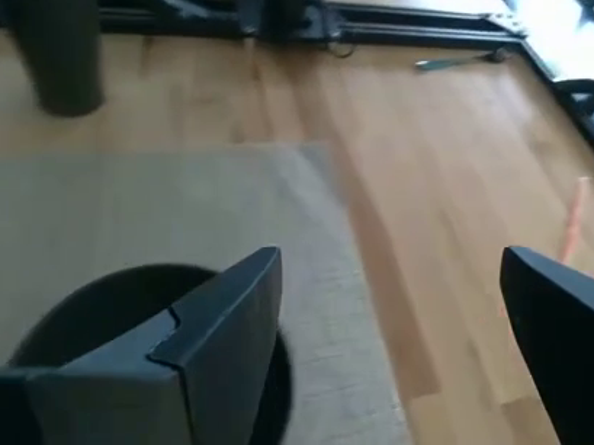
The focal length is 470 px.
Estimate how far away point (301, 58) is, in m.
0.60
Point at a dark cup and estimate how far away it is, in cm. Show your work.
Location: (47, 29)
Edges: (15, 43), (97, 14)
Apparent span = √((97 - 15)² + (43 - 14)²) = 87 px
Physical span ≈ 6.9 cm
Depth = focal length · physical span / apparent span = 470 · 6.9 / 87 = 37.3 cm
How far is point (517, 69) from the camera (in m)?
0.71
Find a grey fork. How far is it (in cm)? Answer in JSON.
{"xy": [464, 60], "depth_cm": 69.4}
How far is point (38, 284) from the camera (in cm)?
34.6
